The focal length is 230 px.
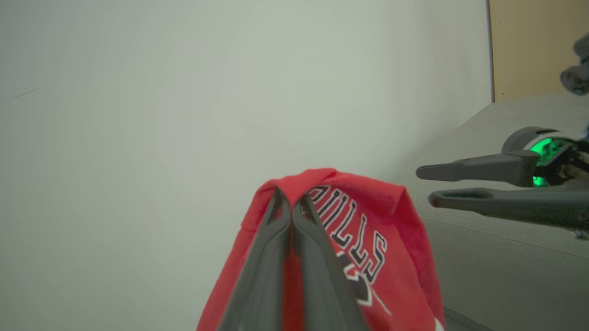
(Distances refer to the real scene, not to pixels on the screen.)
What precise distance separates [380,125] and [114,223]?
0.978 meters

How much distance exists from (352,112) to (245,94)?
426mm

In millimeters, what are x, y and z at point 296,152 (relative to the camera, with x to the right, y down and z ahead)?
(7, -78, 776)

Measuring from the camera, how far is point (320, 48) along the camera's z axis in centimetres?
77.7

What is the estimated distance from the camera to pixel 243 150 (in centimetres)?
68.6

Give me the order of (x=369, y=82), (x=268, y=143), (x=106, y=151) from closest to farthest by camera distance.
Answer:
(x=106, y=151), (x=268, y=143), (x=369, y=82)

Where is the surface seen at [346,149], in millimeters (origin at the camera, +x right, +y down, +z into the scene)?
(205, -99, 882)

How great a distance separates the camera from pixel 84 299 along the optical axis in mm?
520

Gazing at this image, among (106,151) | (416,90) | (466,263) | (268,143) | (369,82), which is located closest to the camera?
(466,263)

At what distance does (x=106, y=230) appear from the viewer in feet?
1.759

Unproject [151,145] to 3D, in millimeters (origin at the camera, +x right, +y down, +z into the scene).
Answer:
(-370, -74, 569)

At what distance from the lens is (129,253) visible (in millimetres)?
561

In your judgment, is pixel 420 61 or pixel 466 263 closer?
pixel 466 263

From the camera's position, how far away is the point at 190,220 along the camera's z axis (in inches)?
24.76

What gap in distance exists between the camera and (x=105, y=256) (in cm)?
53.8

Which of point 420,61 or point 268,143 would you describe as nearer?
point 268,143

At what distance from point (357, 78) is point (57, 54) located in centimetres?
88.3

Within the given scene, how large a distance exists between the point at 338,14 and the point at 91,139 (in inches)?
33.90

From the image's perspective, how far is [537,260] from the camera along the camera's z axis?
35.6cm

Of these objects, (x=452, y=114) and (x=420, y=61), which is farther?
(x=452, y=114)

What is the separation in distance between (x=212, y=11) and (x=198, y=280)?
2.518 feet

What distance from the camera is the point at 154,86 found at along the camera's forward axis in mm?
558

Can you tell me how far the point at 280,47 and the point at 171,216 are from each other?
604 mm
